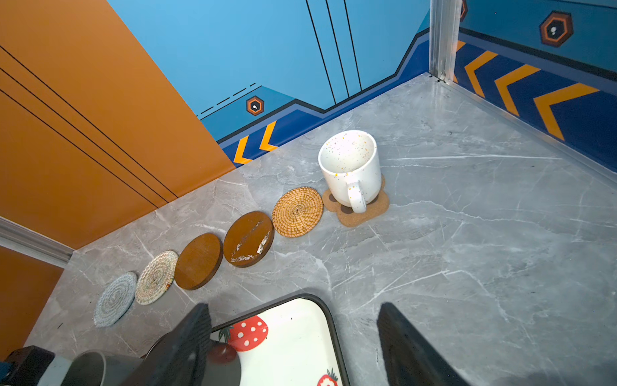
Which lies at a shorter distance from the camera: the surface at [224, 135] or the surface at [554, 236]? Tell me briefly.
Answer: Going with the surface at [554, 236].
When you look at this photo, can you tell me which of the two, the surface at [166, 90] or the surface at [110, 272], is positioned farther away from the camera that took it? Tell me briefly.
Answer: It's the surface at [110, 272].
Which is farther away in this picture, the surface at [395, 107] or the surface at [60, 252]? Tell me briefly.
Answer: The surface at [60, 252], by depth.
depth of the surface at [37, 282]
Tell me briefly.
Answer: Roughly 600 millimeters from the viewpoint.
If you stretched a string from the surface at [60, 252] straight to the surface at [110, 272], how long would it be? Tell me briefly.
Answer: Close to 304 millimeters.
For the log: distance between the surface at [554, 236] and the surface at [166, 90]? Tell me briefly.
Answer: ~683 millimeters
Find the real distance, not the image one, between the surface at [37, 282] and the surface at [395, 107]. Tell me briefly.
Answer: Around 1058 millimeters.
